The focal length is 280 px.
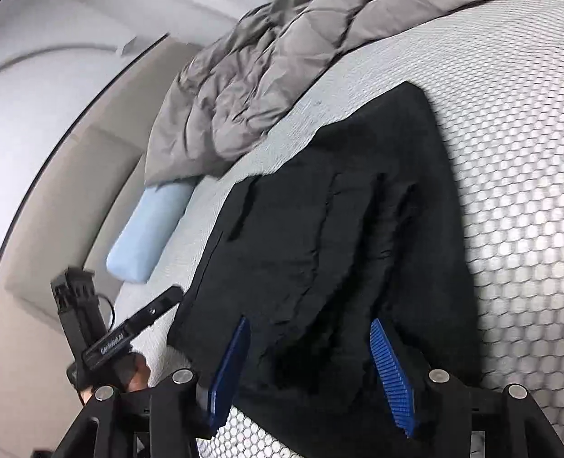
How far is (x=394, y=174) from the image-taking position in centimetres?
18.0

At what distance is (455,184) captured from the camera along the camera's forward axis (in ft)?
0.530

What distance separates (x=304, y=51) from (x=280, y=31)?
0.533 ft

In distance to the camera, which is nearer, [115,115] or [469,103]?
[469,103]

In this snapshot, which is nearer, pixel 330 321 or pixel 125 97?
pixel 330 321

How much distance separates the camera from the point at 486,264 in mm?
119

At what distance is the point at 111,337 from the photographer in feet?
0.669

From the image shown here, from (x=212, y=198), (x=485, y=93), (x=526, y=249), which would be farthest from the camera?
(x=212, y=198)

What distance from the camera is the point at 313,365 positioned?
0.144 metres

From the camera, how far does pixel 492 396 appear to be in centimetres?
5.3

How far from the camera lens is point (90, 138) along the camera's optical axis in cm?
114.1

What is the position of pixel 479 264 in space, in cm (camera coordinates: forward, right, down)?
(12.3, 10.5, 1.8)

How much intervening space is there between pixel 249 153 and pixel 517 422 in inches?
26.24

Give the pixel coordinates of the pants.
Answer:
(334, 258)

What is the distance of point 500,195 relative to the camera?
13.0 centimetres

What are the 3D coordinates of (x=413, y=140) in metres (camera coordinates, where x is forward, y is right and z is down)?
(0.182, 0.094, -0.066)

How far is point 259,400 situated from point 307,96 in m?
0.557

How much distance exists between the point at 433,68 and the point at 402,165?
0.617 ft

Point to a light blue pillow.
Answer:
(147, 231)
